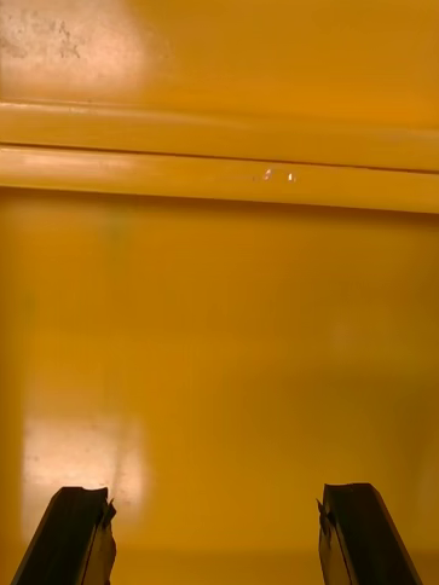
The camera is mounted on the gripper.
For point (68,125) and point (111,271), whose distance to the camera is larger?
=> point (111,271)
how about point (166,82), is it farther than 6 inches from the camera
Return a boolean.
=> true
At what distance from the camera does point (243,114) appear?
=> ~9.2 inches
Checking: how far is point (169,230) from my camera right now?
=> ~9.7 inches
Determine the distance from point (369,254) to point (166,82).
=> ~5.4 inches
